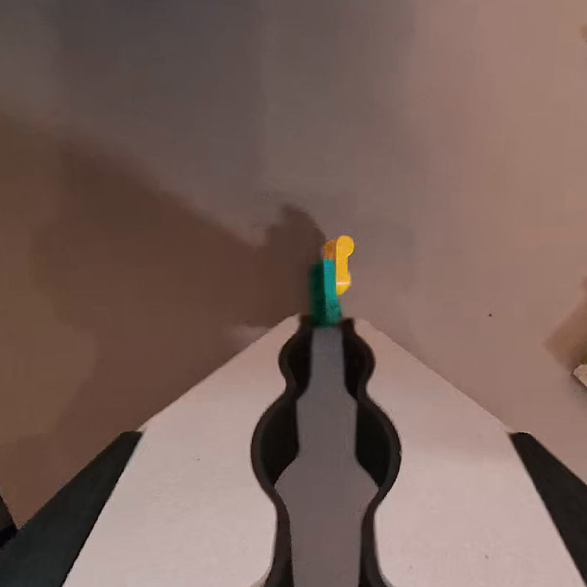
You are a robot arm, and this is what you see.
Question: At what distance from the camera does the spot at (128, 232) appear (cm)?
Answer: 15.7 centimetres

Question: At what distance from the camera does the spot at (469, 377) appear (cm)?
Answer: 15.6 centimetres

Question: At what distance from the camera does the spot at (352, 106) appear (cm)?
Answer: 16.4 centimetres

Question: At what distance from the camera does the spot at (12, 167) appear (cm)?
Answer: 15.8 centimetres

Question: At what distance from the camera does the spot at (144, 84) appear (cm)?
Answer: 16.2 centimetres

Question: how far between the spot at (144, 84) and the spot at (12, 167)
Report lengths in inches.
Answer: 1.5 inches

